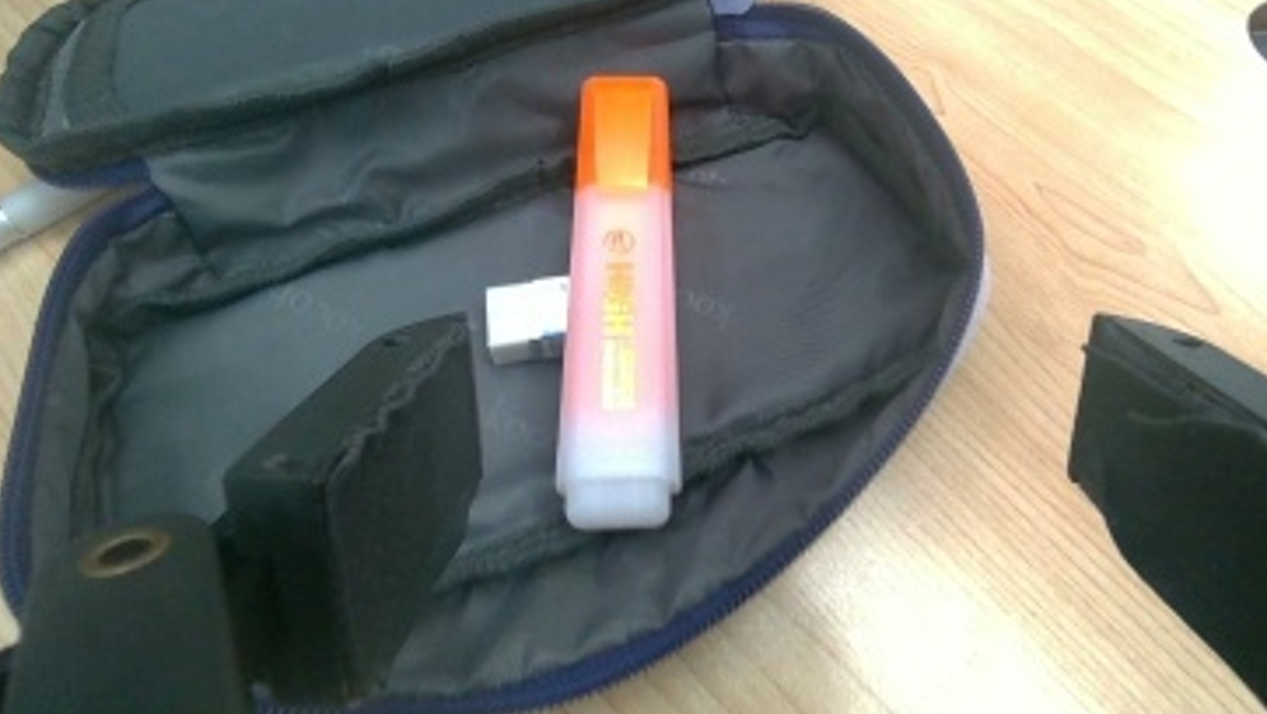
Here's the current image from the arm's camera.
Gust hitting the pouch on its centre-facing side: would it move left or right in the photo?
left
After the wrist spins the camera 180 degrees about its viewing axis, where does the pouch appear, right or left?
right
